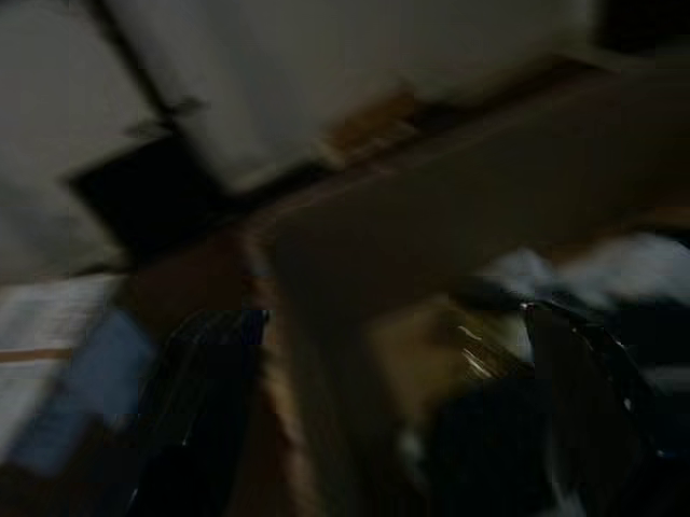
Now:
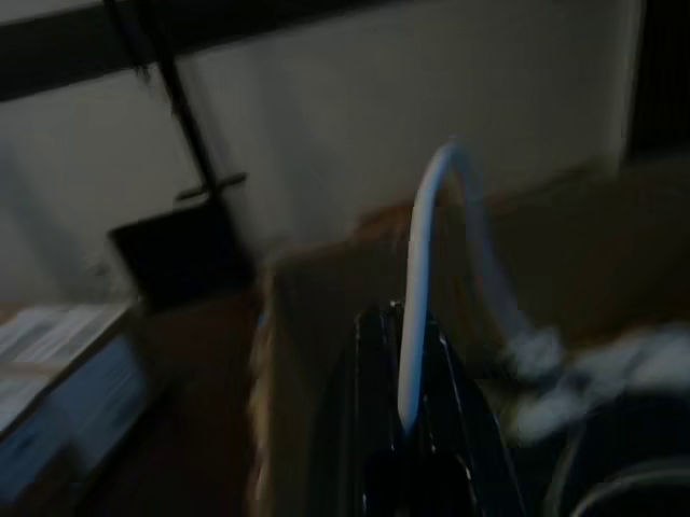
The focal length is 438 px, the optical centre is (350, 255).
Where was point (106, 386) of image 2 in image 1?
[114, 354]
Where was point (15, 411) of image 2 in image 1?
[35, 399]
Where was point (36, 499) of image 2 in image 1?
[79, 468]
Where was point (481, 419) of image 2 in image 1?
on the gripper
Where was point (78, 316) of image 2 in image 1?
[66, 290]
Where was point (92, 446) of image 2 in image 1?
[117, 411]
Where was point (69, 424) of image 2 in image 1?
[90, 398]
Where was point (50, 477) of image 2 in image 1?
[86, 447]
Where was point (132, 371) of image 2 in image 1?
[135, 334]
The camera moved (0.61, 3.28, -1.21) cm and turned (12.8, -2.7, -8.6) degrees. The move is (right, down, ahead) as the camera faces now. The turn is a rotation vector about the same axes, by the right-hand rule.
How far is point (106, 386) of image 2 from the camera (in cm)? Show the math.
Match in image 1: (114, 354)
Lens distortion: small
With the camera's turn undone = (114, 354) rotated by (-12.8, 2.7, 8.6) degrees = (105, 422)
Shift in y = 422 - 386 = 36 px
Pixels from centre = 422 - 255 = 167 px
Depth = (focal length * move down - pixels from centre * move ahead) / shift = (438 * 3.28 - 167 * (-1.21)) / 36 = (1436.64 - (-202.07)) / 36 = 1638.71 / 36 = 45.5 cm
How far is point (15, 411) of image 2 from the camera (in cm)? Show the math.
Match in image 1: (35, 399)
Lens distortion: small
With the camera's turn undone = (35, 399) rotated by (-12.8, 2.7, 8.6) degrees = (12, 457)
Shift in y = 457 - 411 = 46 px
Pixels from centre = 457 - 255 = 202 px
Depth = (focal length * move down - pixels from centre * move ahead) / shift = (438 * 3.28 - 202 * (-1.21)) / 46 = (1436.64 - (-244.42)) / 46 = 1681.06 / 46 = 36.5 cm
